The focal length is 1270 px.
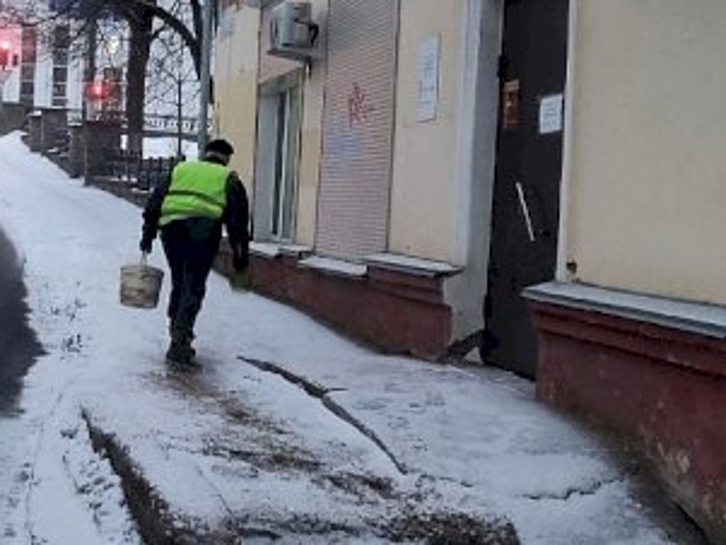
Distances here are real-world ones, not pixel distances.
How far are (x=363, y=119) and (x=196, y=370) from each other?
10.5 feet

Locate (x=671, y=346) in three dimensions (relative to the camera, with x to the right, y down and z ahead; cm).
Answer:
(127, 30, 542)

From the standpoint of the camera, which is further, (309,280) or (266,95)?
(266,95)

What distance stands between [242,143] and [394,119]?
5796mm

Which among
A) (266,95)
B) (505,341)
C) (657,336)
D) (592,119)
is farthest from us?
(266,95)

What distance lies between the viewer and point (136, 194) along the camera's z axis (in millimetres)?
26489

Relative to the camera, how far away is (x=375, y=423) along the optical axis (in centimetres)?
634

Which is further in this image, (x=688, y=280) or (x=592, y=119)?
(x=592, y=119)

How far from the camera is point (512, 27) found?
823cm

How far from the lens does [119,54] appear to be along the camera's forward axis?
5106cm

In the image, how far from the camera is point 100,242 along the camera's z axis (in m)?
18.8

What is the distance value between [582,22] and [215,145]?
3.30m

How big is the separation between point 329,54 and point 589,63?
211 inches

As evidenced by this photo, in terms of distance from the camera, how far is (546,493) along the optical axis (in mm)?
5393

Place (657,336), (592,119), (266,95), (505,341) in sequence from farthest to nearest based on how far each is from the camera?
(266,95) > (505,341) > (592,119) > (657,336)

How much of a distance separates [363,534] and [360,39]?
6.85 meters

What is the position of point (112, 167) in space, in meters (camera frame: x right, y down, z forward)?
(-6.17, -2.58, 30.66)

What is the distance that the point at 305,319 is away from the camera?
11.2 meters

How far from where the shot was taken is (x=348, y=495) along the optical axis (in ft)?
16.7

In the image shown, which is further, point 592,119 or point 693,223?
point 592,119

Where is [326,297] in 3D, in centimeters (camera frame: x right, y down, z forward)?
(-32, 22, 1110)

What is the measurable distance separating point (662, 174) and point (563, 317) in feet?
2.98

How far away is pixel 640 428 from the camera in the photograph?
5707 mm
